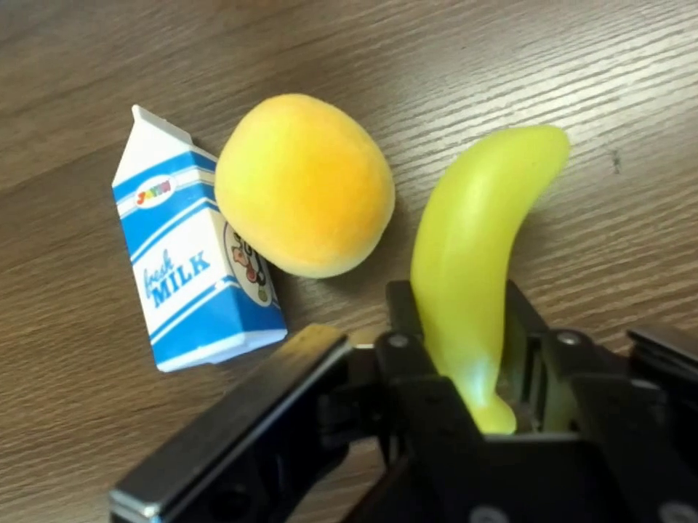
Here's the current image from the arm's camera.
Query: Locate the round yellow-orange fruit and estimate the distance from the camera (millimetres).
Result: (305,184), 175 mm
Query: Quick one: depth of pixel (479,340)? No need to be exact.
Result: Approximately 159 mm
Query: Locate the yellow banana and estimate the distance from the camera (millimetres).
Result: (469,225), 159 mm
